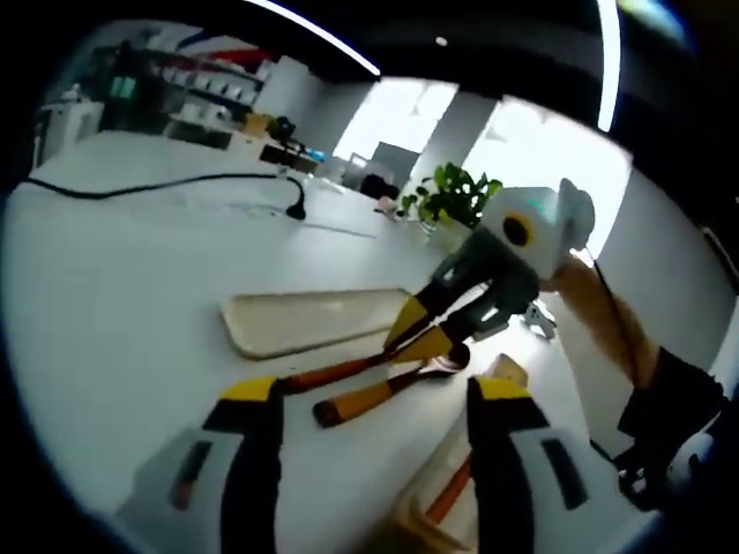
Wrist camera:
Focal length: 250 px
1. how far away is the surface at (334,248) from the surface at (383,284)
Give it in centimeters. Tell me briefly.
Looks like 9.0 centimeters.
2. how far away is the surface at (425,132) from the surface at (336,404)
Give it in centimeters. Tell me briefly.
Looks like 339.0 centimeters.
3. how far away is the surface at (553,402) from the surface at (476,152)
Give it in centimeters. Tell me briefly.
Looks like 279.1 centimeters.
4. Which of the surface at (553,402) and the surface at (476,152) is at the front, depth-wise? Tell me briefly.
The surface at (553,402), it seems.
